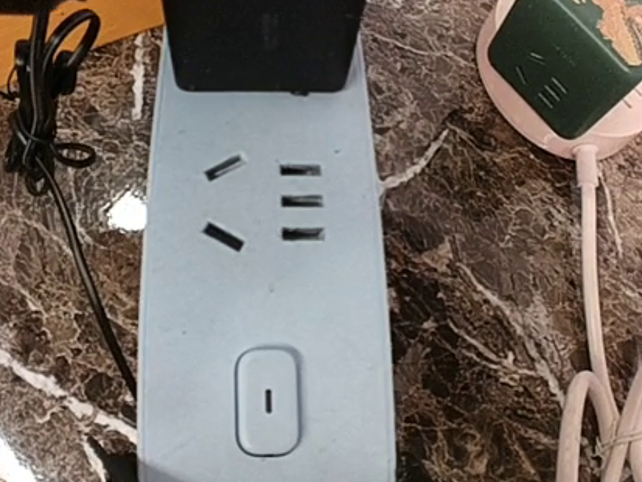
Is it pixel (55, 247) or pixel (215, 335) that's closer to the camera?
Pixel (215, 335).
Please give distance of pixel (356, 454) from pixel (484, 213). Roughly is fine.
17 cm.
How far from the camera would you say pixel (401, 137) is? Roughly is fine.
24 cm.
